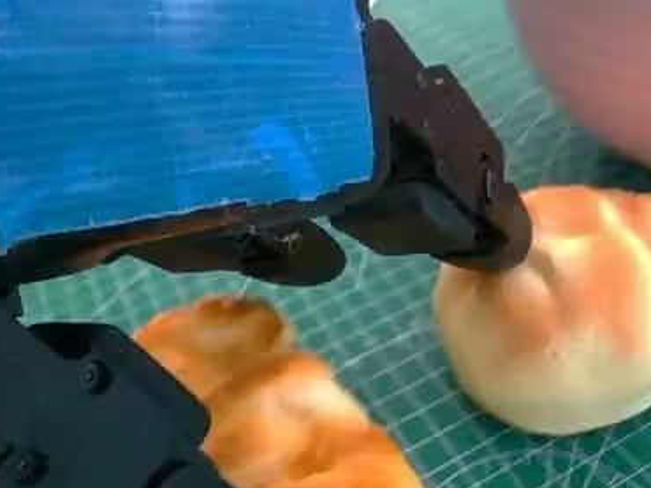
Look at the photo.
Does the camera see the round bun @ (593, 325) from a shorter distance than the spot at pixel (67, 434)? no
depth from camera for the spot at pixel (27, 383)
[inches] 3.0 inches
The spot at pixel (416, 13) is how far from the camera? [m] 0.422 meters
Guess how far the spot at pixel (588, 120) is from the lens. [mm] 237 millimeters
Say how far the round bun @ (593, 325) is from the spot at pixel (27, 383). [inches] 5.2 inches
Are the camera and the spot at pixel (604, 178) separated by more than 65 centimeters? no
